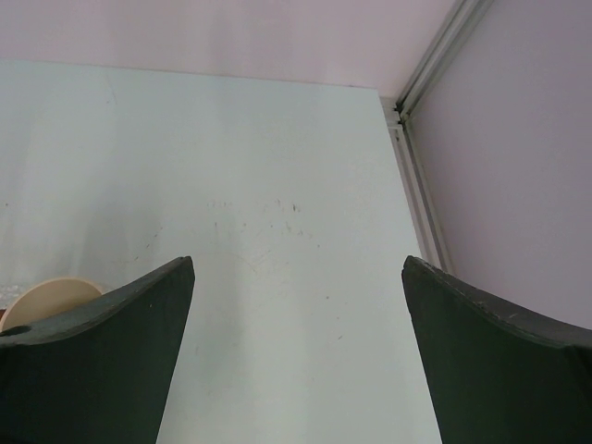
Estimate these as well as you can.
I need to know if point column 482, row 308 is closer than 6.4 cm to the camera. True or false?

false

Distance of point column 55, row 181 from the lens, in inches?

17.2

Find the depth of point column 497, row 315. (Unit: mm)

85

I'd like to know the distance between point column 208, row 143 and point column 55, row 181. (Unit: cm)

19.4

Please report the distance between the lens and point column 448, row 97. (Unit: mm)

547

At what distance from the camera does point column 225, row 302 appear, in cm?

41.6

